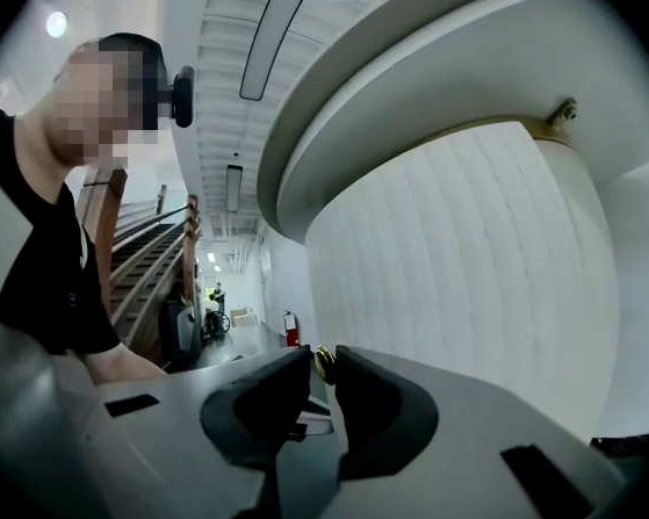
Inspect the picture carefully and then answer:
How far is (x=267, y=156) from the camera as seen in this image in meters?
0.125

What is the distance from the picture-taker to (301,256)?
1.672 meters

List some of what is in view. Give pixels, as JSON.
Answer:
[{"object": "small brass knob", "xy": [323, 362]}]

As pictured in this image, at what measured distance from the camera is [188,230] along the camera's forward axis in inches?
87.93

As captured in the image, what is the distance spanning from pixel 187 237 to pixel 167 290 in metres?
1.033

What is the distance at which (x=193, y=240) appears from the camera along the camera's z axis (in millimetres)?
2369

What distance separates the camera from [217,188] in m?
2.718

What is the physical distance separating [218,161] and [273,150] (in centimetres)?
284.8

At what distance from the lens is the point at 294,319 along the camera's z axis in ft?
5.950

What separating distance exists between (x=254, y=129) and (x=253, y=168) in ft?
2.458

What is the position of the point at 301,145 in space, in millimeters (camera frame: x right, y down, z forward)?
(-16, -81, 113)

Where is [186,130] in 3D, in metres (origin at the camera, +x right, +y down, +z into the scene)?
(-1.494, -1.419, 1.361)

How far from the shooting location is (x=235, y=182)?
7.326 ft

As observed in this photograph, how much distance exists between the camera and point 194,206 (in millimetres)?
2390

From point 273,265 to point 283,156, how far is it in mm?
2703
